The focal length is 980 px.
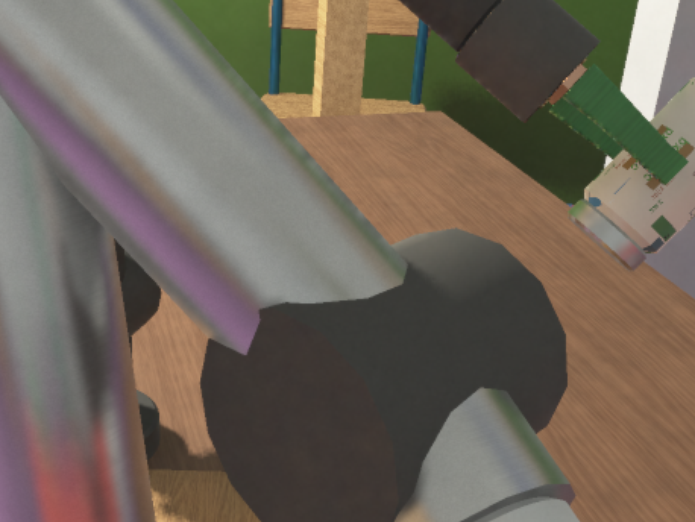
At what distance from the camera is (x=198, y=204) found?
1.050 ft

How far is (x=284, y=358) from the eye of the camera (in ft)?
1.073

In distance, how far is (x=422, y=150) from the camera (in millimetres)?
1789

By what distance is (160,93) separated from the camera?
0.316m

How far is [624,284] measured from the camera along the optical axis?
1341 mm

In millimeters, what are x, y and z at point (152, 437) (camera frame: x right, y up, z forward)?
(-183, -166, 902)

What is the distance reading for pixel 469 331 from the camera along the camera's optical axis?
0.342m

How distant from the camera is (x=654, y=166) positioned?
2.022 feet

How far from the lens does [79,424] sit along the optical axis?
0.363 meters

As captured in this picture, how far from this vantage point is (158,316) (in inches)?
45.98
